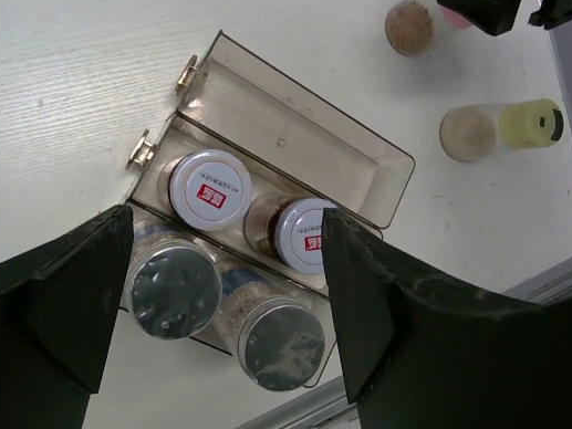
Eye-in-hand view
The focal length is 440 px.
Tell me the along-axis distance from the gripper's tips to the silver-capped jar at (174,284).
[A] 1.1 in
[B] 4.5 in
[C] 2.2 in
A
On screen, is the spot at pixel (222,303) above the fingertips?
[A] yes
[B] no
B
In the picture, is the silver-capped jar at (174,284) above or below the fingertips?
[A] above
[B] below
B
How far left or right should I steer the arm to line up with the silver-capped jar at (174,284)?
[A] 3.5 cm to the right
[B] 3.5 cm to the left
B
